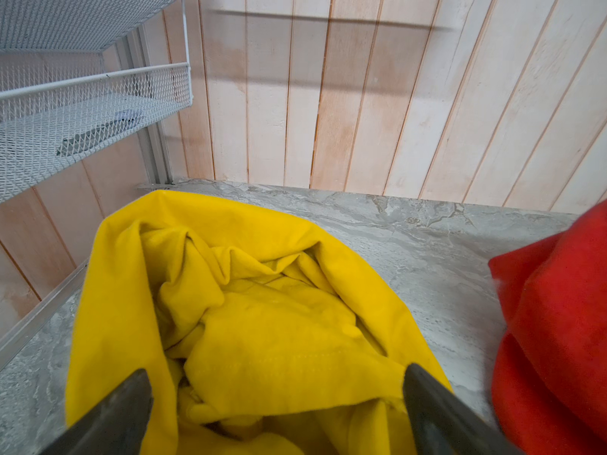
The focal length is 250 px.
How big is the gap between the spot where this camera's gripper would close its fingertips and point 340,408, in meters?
0.052

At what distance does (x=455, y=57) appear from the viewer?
0.390 meters

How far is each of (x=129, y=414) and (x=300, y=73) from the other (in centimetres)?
42.9

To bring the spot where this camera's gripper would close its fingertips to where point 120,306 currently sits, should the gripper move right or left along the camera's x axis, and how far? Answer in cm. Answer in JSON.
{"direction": "left", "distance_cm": 6.6}

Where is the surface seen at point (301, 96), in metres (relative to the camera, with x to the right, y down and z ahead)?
(-0.006, -0.195, 0.413)

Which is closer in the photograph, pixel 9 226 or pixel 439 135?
pixel 9 226

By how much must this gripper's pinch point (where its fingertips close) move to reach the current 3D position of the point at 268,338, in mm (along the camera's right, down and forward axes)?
(-7, -2, 30)

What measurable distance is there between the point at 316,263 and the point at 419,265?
204 mm

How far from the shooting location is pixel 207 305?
0.427 ft

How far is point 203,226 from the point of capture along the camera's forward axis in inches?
6.01

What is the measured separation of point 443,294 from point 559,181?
0.357 meters

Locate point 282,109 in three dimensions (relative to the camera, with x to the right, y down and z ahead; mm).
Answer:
(-37, -181, 422)

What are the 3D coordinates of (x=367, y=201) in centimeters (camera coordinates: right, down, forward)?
(10.2, -3.9, 43.8)

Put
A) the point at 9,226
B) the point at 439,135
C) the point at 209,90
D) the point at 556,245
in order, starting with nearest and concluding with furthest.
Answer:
the point at 556,245 < the point at 9,226 < the point at 209,90 < the point at 439,135

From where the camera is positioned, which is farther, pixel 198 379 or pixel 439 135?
pixel 439 135

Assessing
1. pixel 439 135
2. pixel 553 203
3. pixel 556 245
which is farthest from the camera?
pixel 553 203

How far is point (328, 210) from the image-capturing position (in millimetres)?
406

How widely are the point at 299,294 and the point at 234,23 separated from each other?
1.277 feet

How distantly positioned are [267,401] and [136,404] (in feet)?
0.183

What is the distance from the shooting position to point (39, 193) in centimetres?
26.0

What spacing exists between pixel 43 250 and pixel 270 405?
334 millimetres

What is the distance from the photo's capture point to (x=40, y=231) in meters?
0.264

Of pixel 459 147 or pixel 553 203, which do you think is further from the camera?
pixel 553 203

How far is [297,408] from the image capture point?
0.359 ft

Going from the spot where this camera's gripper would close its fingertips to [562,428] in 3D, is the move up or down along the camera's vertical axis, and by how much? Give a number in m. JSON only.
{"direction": "down", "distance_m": 0.064}

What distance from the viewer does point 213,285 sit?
131 mm

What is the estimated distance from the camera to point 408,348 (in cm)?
17.5
